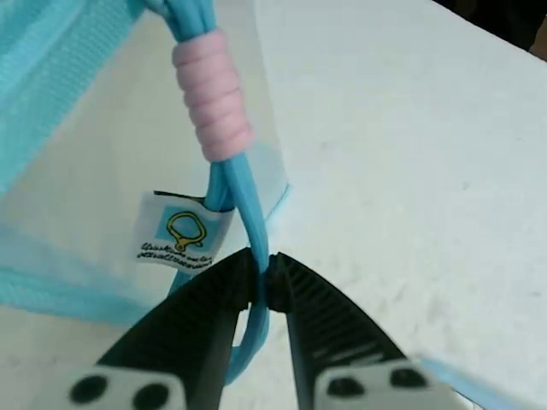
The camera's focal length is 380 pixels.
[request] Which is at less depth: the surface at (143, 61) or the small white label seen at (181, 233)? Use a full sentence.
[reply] Comparing how far the surface at (143, 61) and the small white label seen at (181, 233) are from the camera, the nearer is the small white label seen at (181, 233).
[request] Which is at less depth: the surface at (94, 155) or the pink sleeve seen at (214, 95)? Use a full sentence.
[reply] Comparing how far the surface at (94, 155) and the pink sleeve seen at (214, 95) are from the camera, the nearer is the pink sleeve seen at (214, 95).
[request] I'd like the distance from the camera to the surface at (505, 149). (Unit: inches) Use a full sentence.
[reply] The range from the camera to the surface at (505, 149) is 12.1 inches.
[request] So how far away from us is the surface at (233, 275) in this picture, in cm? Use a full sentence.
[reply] The distance between the lens and the surface at (233, 275) is 12.1 centimeters.
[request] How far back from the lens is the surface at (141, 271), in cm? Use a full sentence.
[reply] The surface at (141, 271) has a depth from the camera of 26.7 centimeters.
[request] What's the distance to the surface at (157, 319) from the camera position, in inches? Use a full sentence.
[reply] Measured from the camera, the surface at (157, 319) is 3.9 inches away.
